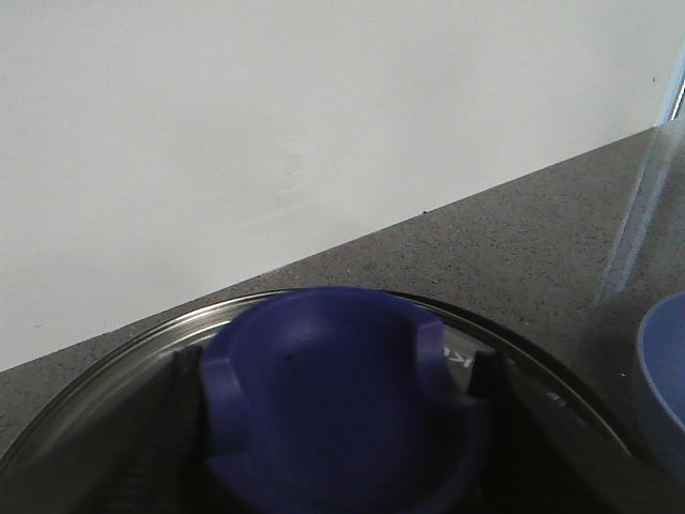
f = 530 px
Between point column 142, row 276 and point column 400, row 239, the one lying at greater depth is point column 400, row 239.
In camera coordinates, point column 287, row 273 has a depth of 43.8 cm.
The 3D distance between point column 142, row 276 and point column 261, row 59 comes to 17.3 cm.
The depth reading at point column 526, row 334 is 38.2 cm.
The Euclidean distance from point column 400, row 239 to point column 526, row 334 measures 14.0 cm.
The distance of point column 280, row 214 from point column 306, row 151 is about 5.5 cm.
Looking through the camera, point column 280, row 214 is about 41.7 cm away.
